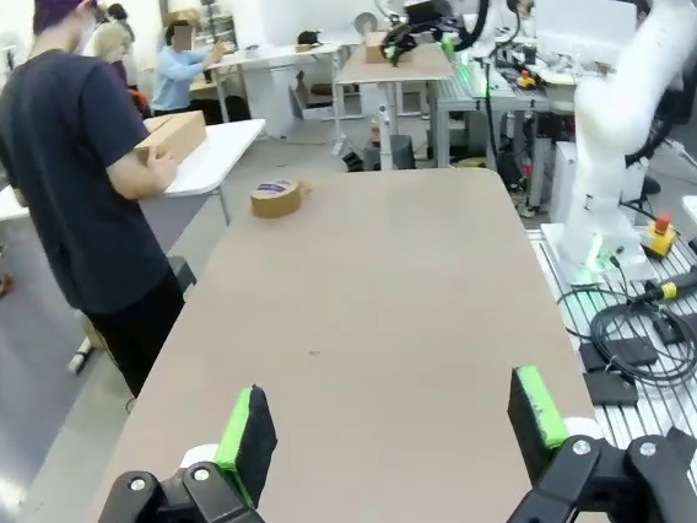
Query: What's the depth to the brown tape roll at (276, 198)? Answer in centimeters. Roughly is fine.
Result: 90 centimeters
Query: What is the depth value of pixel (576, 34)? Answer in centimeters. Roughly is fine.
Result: 191 centimeters
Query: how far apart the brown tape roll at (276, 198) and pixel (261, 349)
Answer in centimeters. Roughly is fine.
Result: 39 centimeters
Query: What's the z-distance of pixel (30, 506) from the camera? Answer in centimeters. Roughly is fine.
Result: 120 centimeters
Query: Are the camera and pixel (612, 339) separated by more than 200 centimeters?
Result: no
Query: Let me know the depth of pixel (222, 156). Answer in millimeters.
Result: 1313 millimeters
